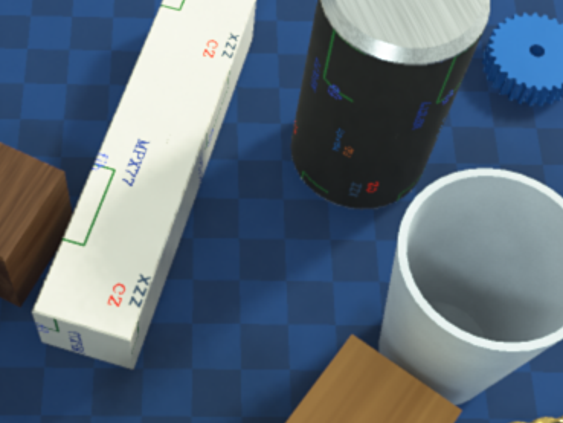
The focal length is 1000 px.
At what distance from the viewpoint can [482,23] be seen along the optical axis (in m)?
0.390

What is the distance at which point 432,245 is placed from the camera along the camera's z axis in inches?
16.39

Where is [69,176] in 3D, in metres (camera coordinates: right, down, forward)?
(-0.102, -0.017, 0.478)

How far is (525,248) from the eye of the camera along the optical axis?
16.00 inches

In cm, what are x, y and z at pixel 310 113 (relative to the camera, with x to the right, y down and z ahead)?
(1.3, -4.3, 44.1)

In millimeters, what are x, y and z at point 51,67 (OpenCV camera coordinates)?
(-117, -73, 507)

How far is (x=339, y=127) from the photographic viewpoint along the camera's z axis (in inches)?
16.84

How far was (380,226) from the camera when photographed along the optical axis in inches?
18.93

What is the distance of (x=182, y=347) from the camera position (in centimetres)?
44.2

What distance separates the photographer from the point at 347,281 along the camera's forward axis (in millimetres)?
465

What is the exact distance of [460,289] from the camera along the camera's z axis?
448 mm

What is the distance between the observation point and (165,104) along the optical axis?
460 millimetres
